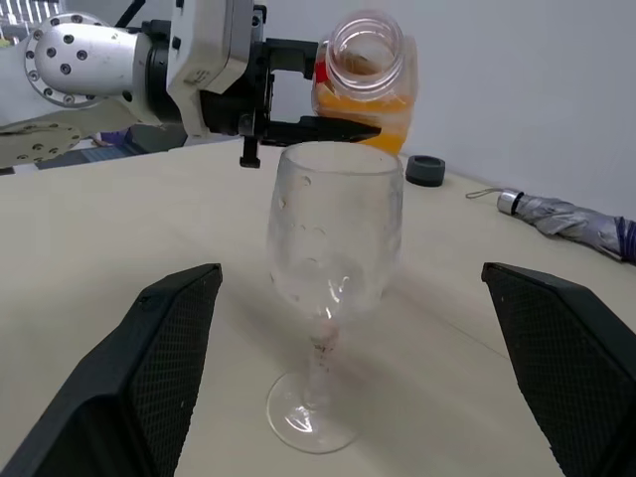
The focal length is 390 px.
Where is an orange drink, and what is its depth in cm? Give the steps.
Position in the image: (362, 108)
Edge pixels: (315, 70), (417, 88)
Apparent size = √((417 - 315)² + (88 - 70)²) = 104 px
Real size ≈ 5.9 cm
Distance = focal length × real size / apparent size = 390 × 5.9 / 104 = 22.1 cm
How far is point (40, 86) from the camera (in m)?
0.233
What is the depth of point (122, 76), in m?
0.233
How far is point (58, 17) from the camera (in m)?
0.236
